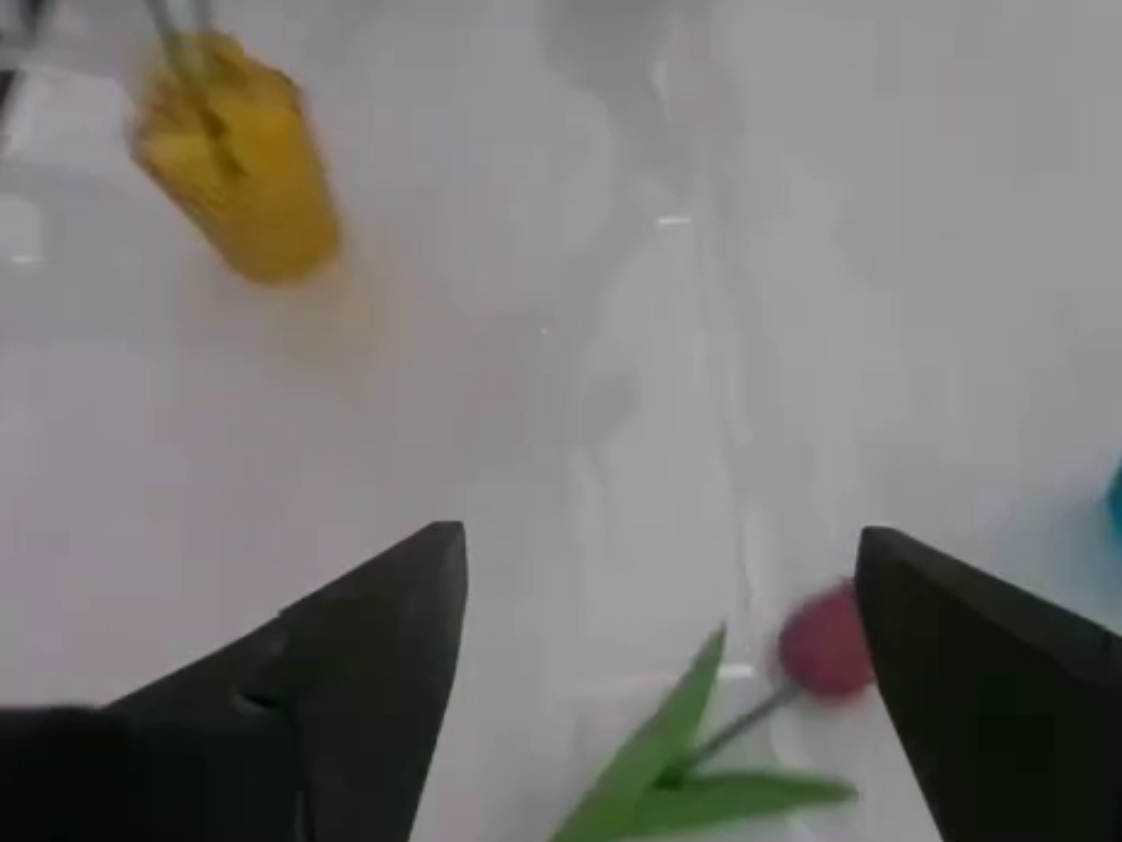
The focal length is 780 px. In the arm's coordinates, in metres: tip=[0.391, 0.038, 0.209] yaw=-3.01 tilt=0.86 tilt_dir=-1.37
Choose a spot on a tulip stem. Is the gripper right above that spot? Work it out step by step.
Tulip stem: at (780, 696)
Spot straight below the gripper: (669, 728)
Error right in the picture ≈ 0.042 m
Error up in the picture ≈ 0.012 m
Picture right, in the arm's axes = (cos(yaw), sin(yaw)) = (cos(-3.01), sin(-3.01)) = (-0.991, -0.131)
Picture up, in the arm's axes = (-sin(yaw), cos(yaw)) = (0.131, -0.991)
Move = error right × picture right + error up × picture up = 0.042 × (-0.991, -0.131) + 0.012 × (0.131, -0.991) = (-0.040, -0.017) m
Target = tip + move = (0.391, 0.038) + (-0.040, -0.017) = (0.351, 0.021) m
Length of the move = √((-0.040)² + (-0.017)²) = 0.043 m
Lined up (within 0.02 m)? 0.043 ≥ 0.02, so no
